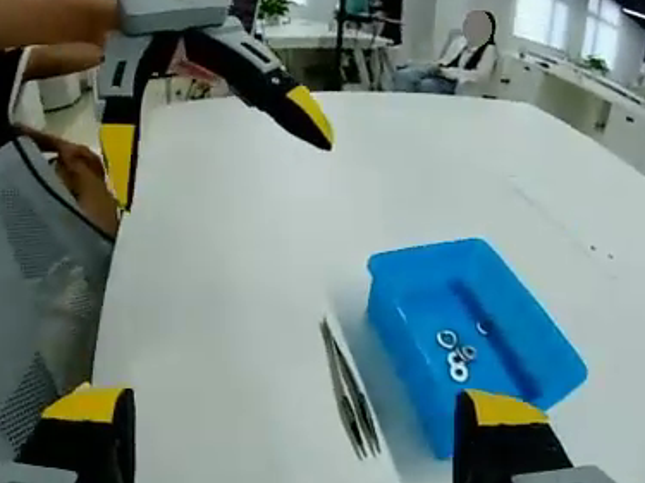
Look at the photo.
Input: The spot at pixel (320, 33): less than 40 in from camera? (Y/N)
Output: N
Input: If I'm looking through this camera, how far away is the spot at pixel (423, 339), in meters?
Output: 0.287 m
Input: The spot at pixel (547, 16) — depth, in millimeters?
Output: 4031 mm
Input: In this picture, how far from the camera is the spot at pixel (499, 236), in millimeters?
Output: 421 mm
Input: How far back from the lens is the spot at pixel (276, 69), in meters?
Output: 0.235 m
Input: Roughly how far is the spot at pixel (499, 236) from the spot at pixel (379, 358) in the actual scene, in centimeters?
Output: 25.0 cm
